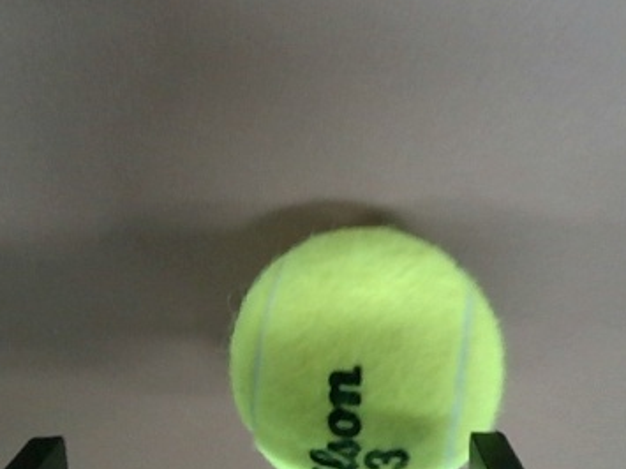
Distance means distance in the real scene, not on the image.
The distance from point (290, 395) to point (387, 237) is 2 in.
The camera sees point (290, 395) at a depth of 6 in.
Point (318, 76) is at a depth of 7 in.
